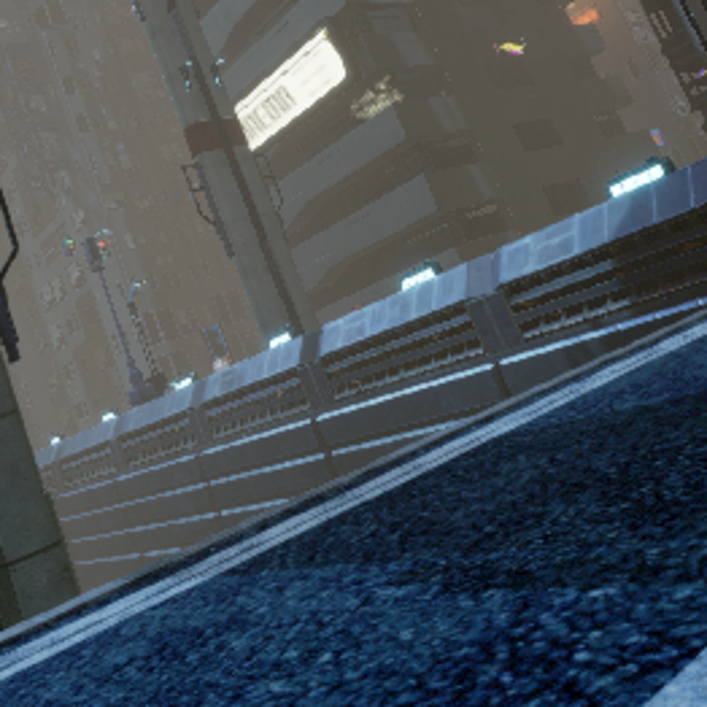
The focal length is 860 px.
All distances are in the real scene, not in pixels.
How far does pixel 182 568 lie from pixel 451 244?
30935mm

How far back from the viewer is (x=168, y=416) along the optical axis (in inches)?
1153

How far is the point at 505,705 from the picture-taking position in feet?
6.32

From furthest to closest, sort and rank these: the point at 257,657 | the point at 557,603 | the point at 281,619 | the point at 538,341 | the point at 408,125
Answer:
the point at 408,125, the point at 538,341, the point at 281,619, the point at 257,657, the point at 557,603

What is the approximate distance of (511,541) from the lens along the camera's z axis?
3.21 metres

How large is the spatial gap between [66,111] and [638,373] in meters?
55.4

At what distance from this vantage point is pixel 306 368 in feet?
77.7

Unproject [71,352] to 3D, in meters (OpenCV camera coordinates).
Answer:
(-21.15, -0.03, 62.46)

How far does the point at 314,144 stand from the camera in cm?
3859

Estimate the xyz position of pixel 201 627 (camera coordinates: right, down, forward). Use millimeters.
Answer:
(-601, 1023, 3390)

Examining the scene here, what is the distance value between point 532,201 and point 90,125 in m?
32.6

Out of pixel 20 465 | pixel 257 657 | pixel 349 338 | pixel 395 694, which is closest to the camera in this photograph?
pixel 395 694

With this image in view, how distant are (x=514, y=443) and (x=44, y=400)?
66111 millimetres

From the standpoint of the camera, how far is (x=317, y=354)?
23944mm

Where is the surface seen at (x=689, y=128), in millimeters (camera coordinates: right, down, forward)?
(19162, -13698, 55485)

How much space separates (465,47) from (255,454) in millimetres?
21666

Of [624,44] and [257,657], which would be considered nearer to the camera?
[257,657]

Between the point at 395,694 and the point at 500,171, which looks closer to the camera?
the point at 395,694

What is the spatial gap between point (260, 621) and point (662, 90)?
5798 cm

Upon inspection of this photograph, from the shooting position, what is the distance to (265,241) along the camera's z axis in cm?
2856

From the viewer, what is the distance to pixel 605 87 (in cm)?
4401

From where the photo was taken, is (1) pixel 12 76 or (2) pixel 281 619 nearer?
(2) pixel 281 619

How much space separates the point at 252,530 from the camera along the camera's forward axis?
558 centimetres
